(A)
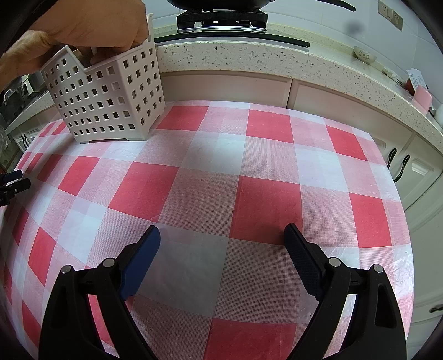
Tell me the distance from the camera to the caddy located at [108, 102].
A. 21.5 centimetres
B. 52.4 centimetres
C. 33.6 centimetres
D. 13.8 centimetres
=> D.
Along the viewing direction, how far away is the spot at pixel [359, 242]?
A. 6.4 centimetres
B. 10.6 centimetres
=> B.
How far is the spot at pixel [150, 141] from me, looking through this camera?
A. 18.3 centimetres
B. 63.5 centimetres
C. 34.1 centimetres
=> A.
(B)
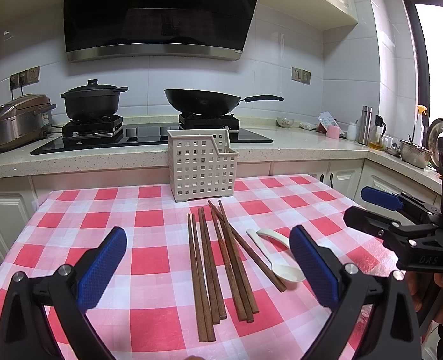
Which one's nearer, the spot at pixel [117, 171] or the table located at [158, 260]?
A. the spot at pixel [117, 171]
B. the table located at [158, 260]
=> B.
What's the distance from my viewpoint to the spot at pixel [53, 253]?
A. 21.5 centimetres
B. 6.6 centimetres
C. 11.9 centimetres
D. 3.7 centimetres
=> A.
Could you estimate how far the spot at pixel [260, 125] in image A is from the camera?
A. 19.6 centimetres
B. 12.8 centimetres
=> A.
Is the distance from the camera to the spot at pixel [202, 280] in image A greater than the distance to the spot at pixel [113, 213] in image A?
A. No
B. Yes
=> A.
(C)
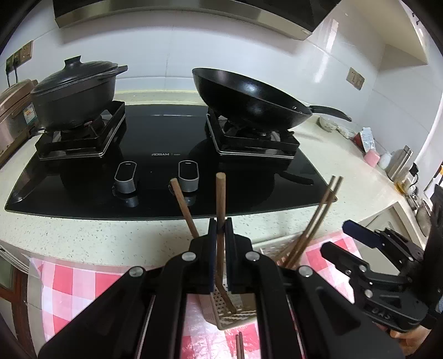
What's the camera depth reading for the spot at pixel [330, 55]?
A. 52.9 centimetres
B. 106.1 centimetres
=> A.
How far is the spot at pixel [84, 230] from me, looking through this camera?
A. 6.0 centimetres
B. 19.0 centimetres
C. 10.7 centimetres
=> B.
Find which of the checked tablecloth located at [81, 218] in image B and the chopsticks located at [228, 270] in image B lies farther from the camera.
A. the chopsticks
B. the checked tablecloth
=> B.
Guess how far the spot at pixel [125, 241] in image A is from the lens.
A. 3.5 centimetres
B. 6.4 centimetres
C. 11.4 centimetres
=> C.
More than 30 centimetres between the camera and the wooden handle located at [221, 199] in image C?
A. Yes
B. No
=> B.
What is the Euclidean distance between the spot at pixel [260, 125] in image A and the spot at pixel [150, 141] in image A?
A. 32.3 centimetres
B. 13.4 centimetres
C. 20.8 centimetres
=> B.
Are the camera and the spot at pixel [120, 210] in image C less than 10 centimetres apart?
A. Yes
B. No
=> B.
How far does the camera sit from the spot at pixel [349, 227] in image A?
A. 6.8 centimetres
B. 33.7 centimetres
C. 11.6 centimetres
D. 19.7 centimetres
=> C.
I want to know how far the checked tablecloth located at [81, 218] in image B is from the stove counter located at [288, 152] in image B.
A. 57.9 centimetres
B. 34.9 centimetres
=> A.
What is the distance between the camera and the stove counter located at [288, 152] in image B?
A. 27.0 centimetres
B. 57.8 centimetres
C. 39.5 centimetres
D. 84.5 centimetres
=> B.
